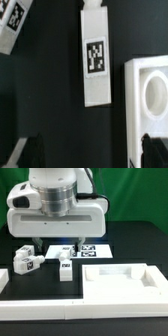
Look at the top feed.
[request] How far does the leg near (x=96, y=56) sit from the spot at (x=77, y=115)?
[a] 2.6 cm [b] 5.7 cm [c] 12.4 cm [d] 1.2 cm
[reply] b
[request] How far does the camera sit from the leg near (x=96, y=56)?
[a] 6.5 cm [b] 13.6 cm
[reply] b
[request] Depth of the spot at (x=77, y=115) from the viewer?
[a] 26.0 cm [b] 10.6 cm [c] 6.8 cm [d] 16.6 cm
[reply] d
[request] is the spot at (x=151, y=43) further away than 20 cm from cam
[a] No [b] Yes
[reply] a
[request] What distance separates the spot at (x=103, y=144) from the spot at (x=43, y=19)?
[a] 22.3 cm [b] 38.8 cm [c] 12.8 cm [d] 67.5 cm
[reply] c
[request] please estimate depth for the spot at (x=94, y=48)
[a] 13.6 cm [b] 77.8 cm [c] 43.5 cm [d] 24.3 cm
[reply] a
